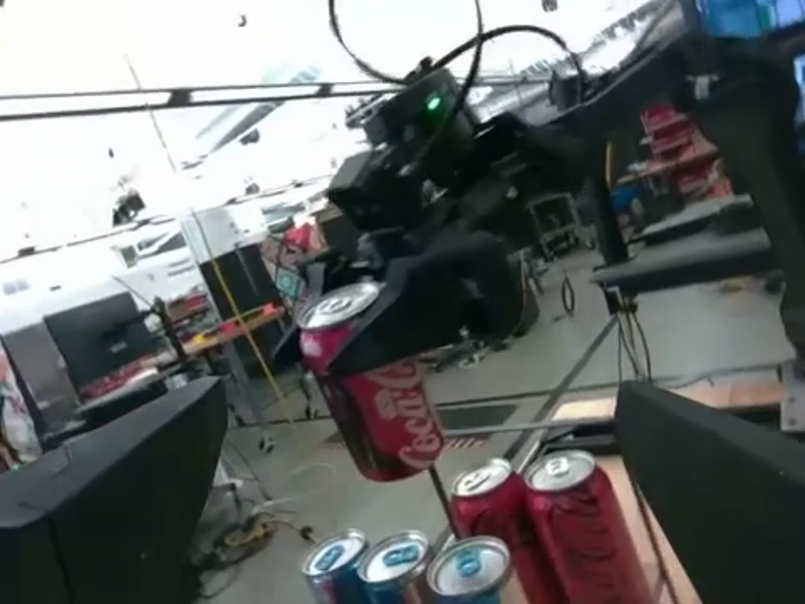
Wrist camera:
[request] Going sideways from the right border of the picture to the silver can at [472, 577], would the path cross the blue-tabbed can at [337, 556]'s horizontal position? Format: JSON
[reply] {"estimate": "no"}
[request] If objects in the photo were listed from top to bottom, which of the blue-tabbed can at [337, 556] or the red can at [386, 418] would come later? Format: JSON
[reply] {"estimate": "the blue-tabbed can"}
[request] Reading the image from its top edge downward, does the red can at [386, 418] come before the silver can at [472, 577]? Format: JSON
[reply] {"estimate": "yes"}
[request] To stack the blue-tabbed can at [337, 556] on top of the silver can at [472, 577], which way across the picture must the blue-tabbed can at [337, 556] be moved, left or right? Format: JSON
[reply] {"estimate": "right"}
